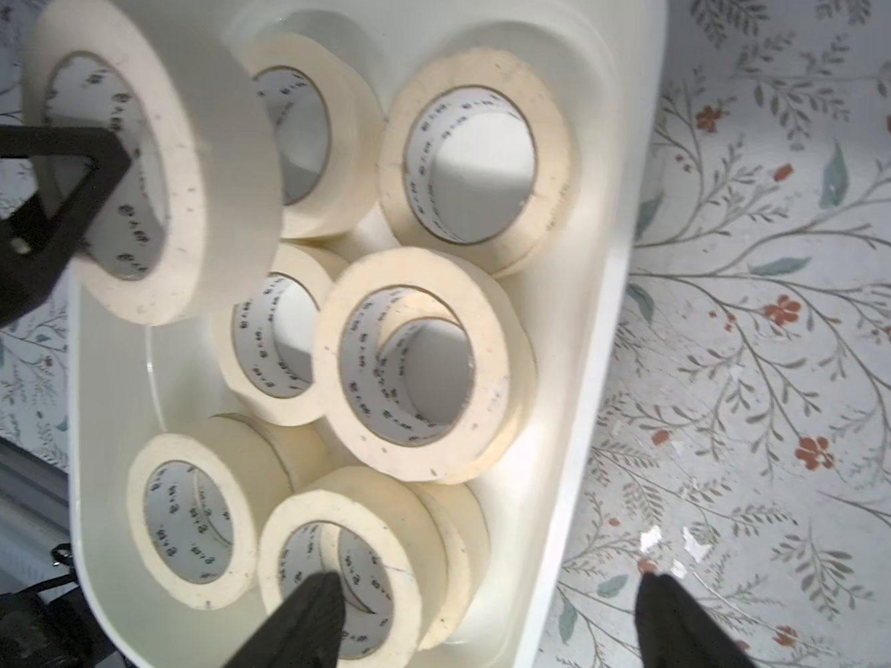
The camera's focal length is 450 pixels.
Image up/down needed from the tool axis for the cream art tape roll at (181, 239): Up.
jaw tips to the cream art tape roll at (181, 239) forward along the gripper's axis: 4.6 inches.
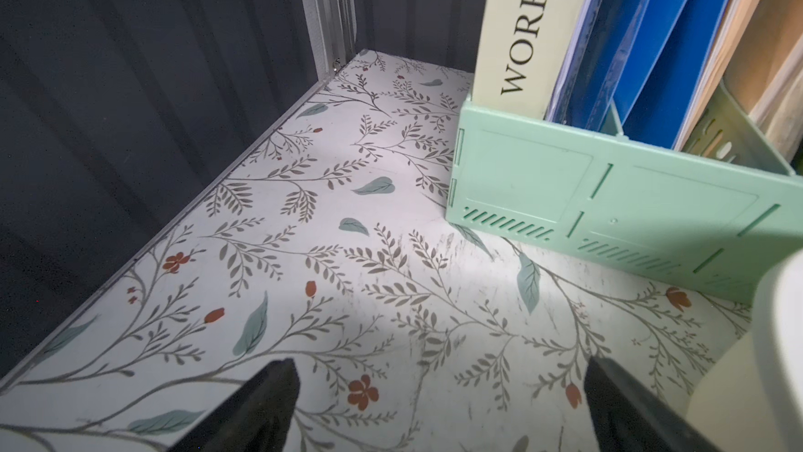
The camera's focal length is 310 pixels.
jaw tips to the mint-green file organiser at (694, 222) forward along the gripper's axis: 3.3 inches.
